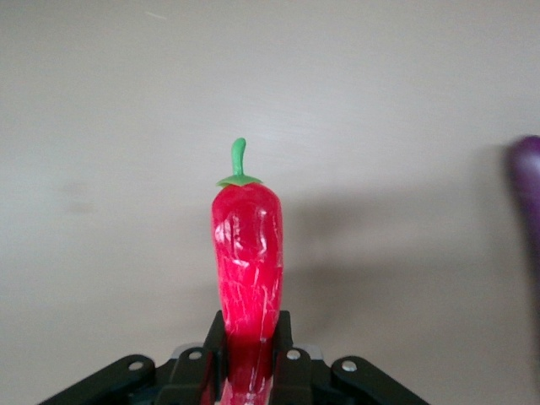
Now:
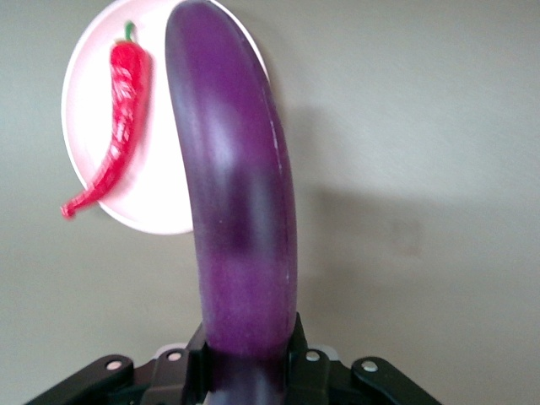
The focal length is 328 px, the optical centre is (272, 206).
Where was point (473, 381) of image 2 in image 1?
[150, 299]
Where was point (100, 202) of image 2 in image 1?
out of view
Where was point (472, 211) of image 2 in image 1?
[95, 160]
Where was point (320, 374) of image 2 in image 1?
on the gripper
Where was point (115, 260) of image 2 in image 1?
out of view
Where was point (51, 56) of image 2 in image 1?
out of view
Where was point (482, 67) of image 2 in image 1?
[58, 43]
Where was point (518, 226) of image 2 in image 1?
[129, 161]
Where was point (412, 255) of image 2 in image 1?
[69, 211]
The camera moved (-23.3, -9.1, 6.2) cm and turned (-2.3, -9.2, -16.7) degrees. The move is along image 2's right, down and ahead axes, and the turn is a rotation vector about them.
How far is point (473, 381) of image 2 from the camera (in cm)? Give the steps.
Same point in image 1: (150, 299)
Lens distortion: small
With the camera's turn undone = (150, 299) rotated by (2.3, 9.2, 16.7) degrees = (189, 252)
Disparity in x = 189 - 473 = -284 px
Pixels from centre = 189 - 272 = -83 px
Depth = (focal length * move right - pixels from centre * move ahead) / disparity = (328 * (-23.3) - (-83) * 6.2) / (-284) = (-7642.4 - (-514.6)) / (-284) = -7127.8 / (-284) = 25.1 cm
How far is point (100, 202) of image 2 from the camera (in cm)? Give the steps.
Same point in image 1: out of view, so can't triangulate
Depth ~ 29.3 cm
